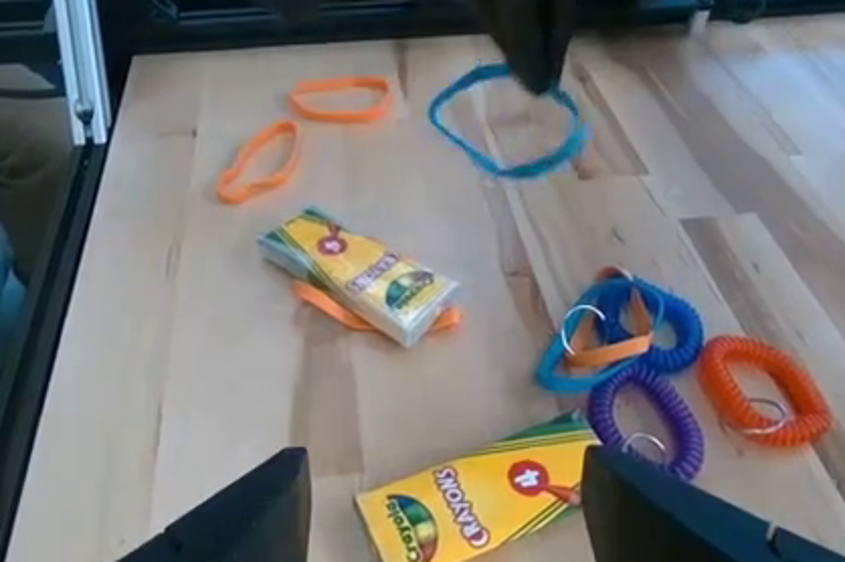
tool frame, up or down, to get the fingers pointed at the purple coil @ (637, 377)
In the gripper's own frame, the vertical direction toward the purple coil @ (637, 377) is down.

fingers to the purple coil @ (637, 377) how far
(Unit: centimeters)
approx 19.5 cm

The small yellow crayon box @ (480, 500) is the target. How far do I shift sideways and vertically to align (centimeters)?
Adjust 1.9 cm to the right and 7.7 cm down.

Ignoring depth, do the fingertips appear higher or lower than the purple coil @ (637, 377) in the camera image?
The fingertips are lower in the camera image.

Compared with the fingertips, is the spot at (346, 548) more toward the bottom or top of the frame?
The spot at (346, 548) is nearer the bottom of the frame than the fingertips.

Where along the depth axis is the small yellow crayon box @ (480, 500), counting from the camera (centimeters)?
Looks like 23.7 cm.

